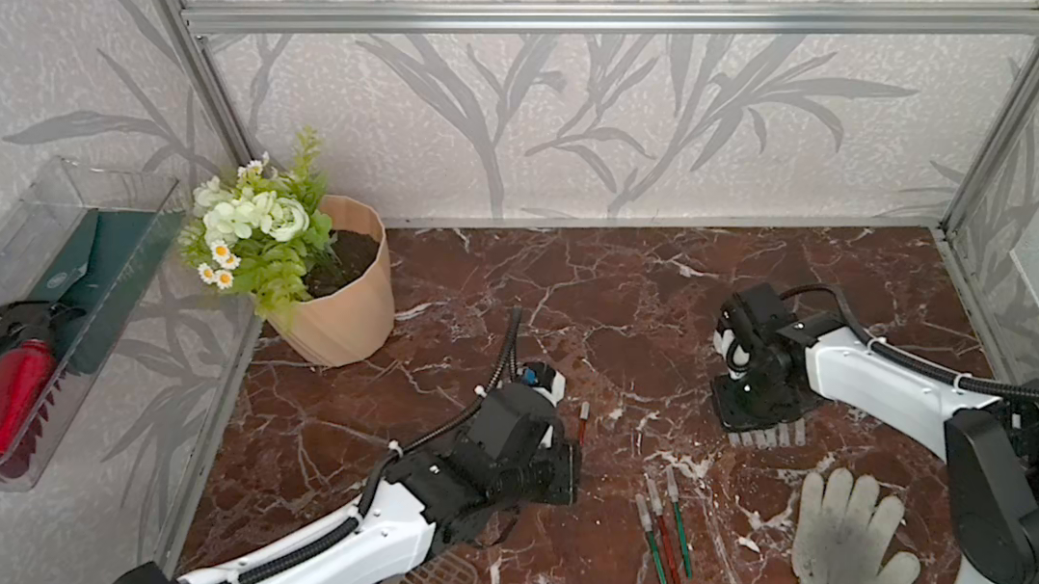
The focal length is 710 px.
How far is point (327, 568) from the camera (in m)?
0.496
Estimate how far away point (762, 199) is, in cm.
124.3
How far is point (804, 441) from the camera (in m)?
0.966
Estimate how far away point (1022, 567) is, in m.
0.484
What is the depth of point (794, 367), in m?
0.702
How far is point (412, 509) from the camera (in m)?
0.566
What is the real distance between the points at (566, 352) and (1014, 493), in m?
0.661
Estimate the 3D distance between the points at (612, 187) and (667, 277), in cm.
18.7
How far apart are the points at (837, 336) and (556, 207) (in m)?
0.671
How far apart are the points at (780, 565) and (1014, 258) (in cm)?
49.7
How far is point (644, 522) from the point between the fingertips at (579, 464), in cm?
13.2
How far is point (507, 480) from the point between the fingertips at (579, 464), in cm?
17.8
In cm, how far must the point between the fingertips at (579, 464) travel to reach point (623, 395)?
20.0
